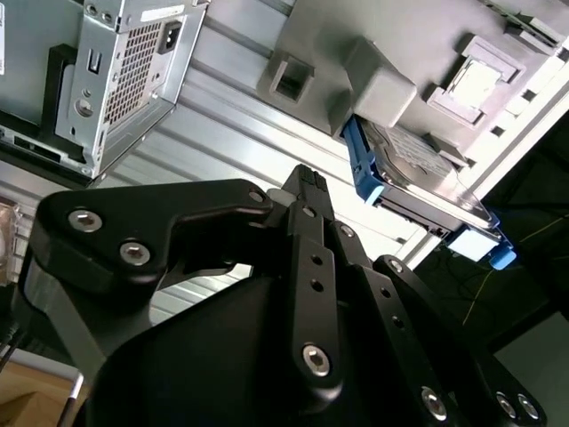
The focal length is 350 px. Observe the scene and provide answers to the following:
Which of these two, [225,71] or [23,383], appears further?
[23,383]

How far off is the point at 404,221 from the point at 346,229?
30.6 centimetres

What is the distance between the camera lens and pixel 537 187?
3.975 feet

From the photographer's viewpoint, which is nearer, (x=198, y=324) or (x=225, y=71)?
(x=198, y=324)

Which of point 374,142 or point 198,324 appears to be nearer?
point 198,324

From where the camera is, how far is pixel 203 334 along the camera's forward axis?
2.68 inches

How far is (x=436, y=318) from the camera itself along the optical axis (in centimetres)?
10.2

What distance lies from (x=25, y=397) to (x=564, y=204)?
1552 mm

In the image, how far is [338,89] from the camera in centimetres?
33.0

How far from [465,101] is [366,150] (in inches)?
5.33

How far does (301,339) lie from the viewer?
0.219 ft

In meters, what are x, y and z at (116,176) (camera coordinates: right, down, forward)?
(-0.193, -0.041, 0.405)

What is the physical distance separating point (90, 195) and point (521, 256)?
1.64m

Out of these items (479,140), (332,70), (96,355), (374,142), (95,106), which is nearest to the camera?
(96,355)

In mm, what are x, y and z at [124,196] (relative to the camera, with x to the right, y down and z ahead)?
(-39, -4, 85)

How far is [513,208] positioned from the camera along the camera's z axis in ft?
3.47

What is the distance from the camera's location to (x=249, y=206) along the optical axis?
0.11 m

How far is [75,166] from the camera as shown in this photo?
8.22 inches

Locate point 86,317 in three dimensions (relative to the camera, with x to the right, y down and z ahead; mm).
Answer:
(-38, 20, 67)

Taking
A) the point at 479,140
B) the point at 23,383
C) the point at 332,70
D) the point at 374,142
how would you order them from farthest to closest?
the point at 23,383
the point at 479,140
the point at 332,70
the point at 374,142

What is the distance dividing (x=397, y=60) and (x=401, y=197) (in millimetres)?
157

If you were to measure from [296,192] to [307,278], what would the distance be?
0.07 meters

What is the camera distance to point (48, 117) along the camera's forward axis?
190 mm
